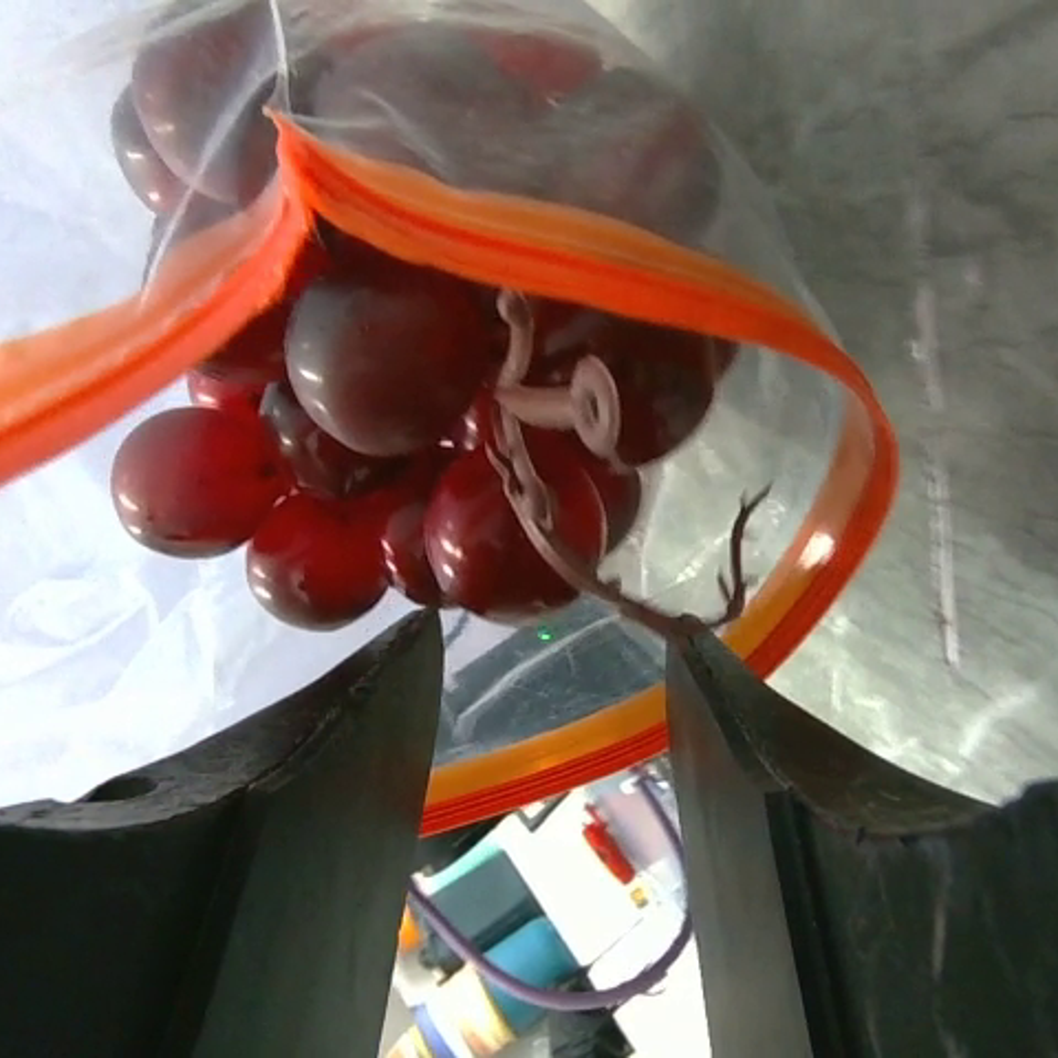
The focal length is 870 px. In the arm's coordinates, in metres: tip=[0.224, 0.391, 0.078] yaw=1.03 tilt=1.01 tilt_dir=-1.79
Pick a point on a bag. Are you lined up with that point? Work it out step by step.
Bag: at (424, 309)
Spot straight below the gripper: (831, 457)
Offset right in the picture ≈ -0.031 m
Offset up in the picture ≈ 0.053 m
Picture right, in the arm's axes = (cos(yaw), sin(yaw)) = (cos(1.03), sin(1.03)) = (0.515, 0.857)
Picture up, in the arm's axes = (-sin(yaw), cos(yaw)) = (-0.857, 0.515)
Move = offset right × picture right + offset up × picture up = -0.031 × (0.515, 0.857) + 0.053 × (-0.857, 0.515) = (-0.061, 0.001) m
New position = tip + move = (0.224, 0.391) + (-0.061, 0.001) = (0.163, 0.392) m
Length of the move = √((-0.061)² + 0.001²) = 0.061 m
Lined up (within 0.02 m)? 0.061 ≥ 0.02, so no
